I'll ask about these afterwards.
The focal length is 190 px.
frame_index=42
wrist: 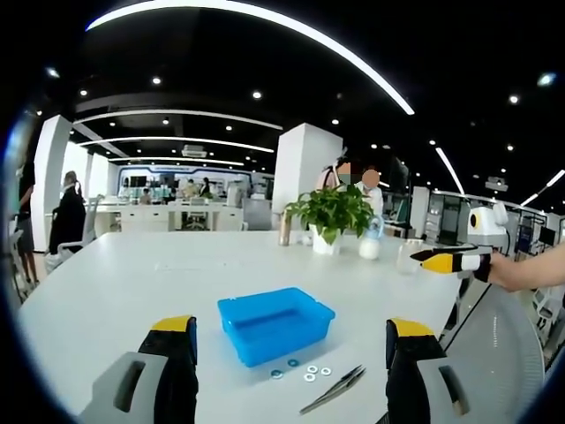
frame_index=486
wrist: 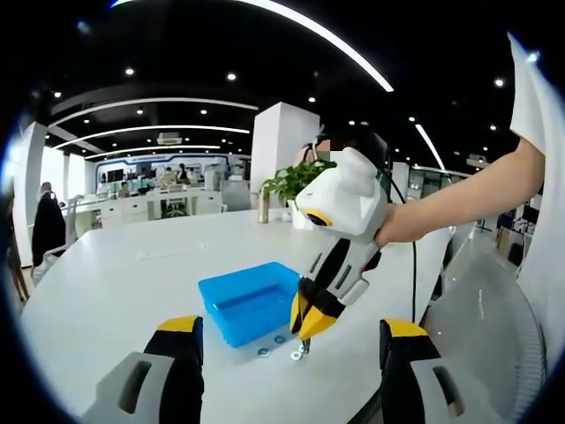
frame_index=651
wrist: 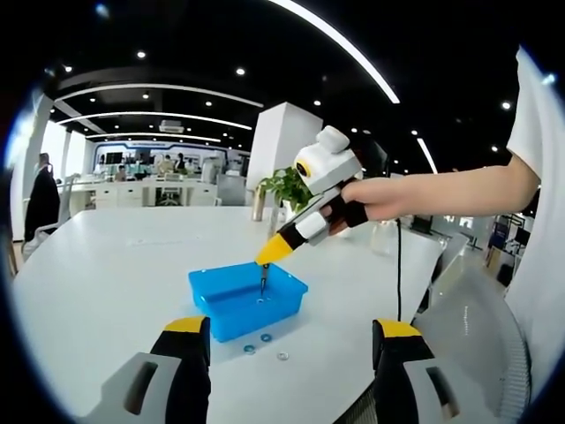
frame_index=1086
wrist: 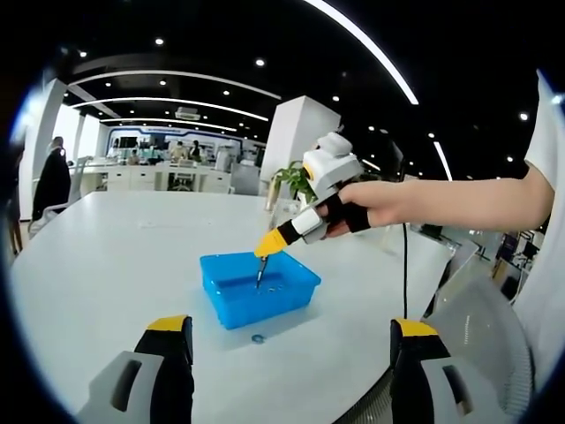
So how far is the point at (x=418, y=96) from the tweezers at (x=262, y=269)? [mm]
3131
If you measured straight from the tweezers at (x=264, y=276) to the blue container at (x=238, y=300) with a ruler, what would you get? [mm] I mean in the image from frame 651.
110
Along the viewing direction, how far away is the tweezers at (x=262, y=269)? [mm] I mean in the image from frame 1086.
260
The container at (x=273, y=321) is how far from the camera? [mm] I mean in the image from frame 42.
329
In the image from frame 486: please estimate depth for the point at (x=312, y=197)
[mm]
167
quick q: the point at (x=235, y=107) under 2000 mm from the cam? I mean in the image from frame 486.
No.
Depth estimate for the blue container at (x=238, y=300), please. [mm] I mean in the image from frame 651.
308
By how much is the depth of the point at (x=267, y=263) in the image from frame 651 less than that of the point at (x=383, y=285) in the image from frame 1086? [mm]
189
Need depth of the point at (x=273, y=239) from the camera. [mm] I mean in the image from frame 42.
1036
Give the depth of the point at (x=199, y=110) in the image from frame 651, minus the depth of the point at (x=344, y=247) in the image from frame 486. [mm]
3052
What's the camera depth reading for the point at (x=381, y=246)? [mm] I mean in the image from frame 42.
1106
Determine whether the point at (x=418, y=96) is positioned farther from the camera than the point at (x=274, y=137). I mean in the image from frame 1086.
No.
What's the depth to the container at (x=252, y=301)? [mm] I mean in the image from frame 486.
320
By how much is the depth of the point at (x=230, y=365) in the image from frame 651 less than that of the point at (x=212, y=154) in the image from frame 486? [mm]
4533
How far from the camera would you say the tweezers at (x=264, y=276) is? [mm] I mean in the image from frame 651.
243
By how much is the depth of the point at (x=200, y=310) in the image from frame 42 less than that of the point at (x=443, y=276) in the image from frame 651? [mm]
424
